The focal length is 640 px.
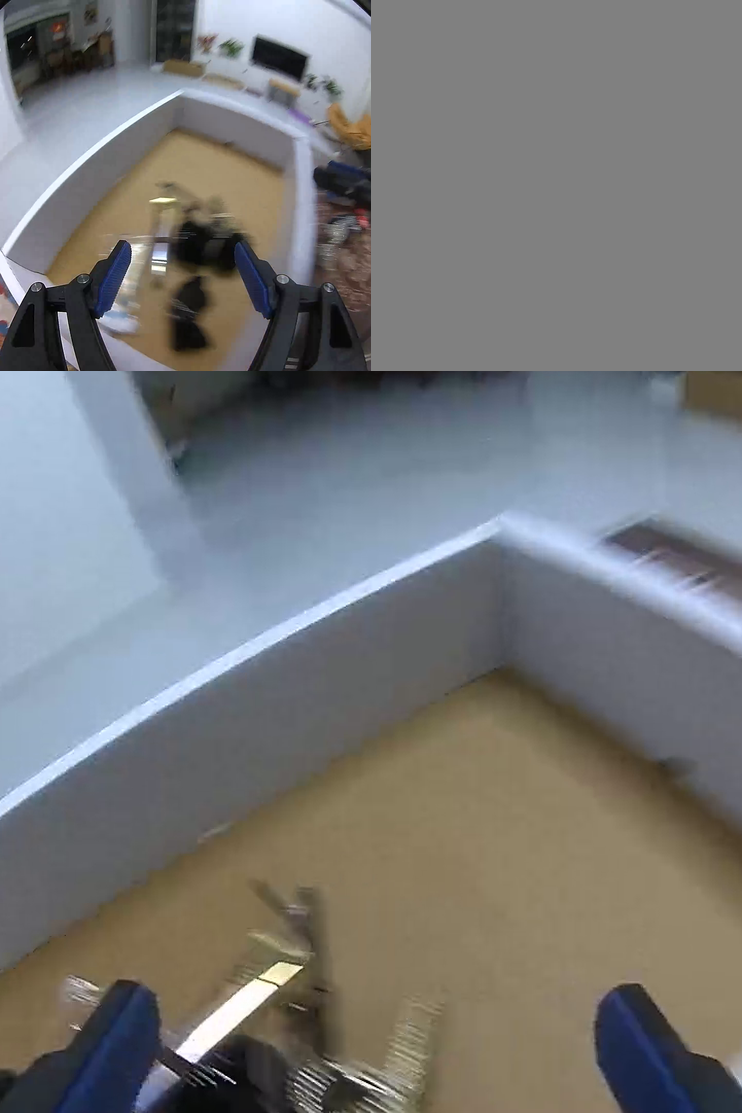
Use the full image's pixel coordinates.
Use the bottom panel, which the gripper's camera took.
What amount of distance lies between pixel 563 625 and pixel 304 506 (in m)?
2.236

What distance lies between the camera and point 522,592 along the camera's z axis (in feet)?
1.252

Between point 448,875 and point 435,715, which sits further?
point 435,715

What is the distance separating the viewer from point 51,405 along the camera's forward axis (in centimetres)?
146.6

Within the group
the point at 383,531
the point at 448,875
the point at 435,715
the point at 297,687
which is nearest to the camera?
the point at 448,875

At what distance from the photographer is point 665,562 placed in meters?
0.486

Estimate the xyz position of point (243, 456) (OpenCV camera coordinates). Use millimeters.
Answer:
(-725, -1663, 3358)

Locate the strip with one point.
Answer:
[229, 1019]

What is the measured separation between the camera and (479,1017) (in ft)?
0.807

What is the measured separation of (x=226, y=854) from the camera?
0.356 m

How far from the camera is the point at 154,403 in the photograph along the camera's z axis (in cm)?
335.0

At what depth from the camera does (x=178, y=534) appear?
2.567 m

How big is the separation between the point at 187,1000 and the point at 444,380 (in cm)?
443.5

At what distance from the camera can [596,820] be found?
12.05 inches

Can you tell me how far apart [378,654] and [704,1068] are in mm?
308

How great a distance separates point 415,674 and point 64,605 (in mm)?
1779

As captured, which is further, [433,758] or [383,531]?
[383,531]

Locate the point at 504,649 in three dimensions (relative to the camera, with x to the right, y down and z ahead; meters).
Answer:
(0.088, -0.062, 0.412)
